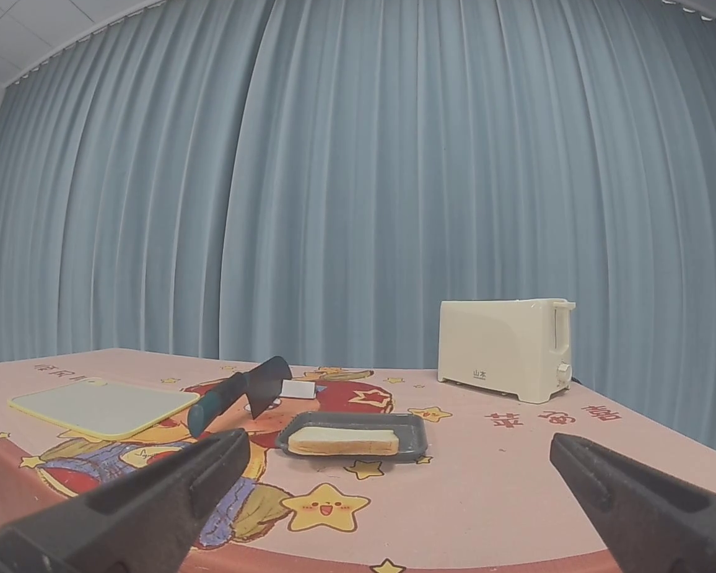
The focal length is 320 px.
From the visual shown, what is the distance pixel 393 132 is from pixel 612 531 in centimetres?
140.4

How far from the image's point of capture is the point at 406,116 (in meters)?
1.26

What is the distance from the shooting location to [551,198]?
1.14 m

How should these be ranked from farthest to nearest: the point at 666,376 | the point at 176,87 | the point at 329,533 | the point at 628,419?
the point at 176,87 > the point at 666,376 > the point at 628,419 > the point at 329,533

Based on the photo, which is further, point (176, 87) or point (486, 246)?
point (176, 87)

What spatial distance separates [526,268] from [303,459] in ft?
3.71

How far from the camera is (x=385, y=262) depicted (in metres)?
1.23

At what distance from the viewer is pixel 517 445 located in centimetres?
29.6

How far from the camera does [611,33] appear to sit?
108.9 centimetres

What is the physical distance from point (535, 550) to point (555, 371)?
1.149 feet

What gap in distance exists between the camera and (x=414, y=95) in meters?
1.26

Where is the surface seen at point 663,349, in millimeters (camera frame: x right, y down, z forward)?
(1327, 291, 1019)

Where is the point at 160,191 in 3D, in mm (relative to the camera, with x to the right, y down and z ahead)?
(-962, -445, 1415)

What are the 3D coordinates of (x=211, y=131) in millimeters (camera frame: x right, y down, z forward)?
(-709, -720, 1385)

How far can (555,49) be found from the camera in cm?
115.4

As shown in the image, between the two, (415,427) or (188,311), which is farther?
(188,311)

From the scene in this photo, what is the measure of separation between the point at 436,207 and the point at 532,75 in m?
0.82

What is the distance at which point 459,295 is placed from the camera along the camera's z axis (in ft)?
3.89

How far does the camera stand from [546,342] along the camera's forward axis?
16.83 inches

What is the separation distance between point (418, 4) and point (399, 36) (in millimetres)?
242

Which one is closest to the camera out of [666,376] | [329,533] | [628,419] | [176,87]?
[329,533]

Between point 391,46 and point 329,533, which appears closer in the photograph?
point 329,533

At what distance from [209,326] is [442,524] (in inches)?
51.64
